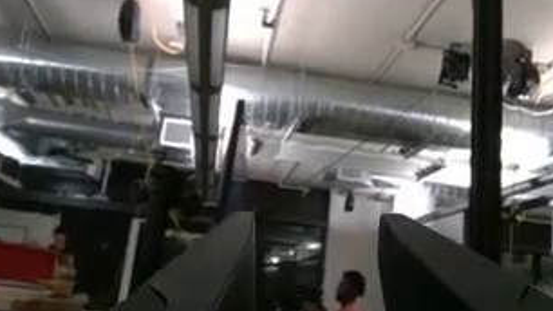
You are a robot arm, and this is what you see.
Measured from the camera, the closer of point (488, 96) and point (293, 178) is point (488, 96).
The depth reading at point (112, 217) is 5.37 m.
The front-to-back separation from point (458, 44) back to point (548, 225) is 2.07 m.
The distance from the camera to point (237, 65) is 4.19 m.
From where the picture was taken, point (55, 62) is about 3.87 m away.
